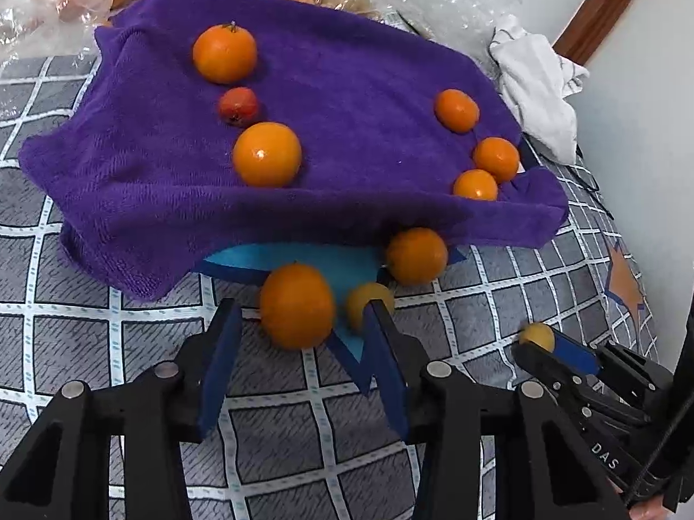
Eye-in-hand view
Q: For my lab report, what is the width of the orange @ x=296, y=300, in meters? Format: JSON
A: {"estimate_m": 0.030}
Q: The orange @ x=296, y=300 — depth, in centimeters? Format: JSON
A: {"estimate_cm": 12.3}
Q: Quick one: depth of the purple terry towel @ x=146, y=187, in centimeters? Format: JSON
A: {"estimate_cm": 10.8}
